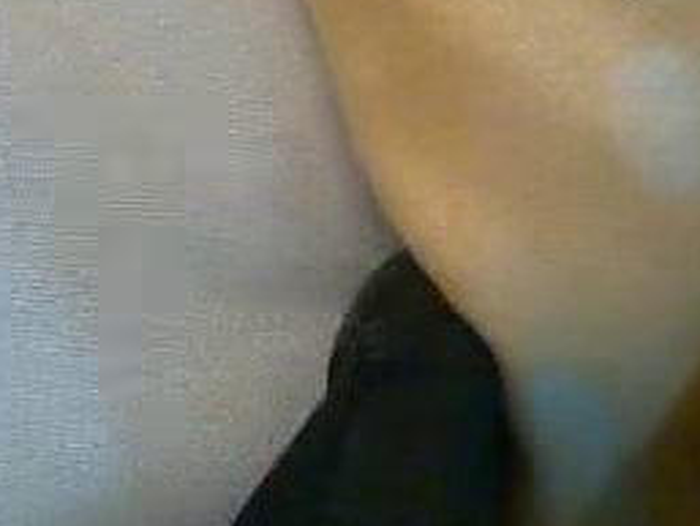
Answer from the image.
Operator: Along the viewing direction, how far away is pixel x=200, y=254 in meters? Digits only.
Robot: 0.100
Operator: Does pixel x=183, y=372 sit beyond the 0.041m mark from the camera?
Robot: Yes.
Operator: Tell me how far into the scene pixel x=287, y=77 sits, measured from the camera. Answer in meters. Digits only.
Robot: 0.101
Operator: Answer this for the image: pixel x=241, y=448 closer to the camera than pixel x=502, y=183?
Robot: No.
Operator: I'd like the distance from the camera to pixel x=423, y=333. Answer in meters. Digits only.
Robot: 0.075
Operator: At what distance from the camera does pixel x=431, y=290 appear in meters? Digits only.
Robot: 0.080
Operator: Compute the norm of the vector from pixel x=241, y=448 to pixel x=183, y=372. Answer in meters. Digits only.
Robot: 0.008
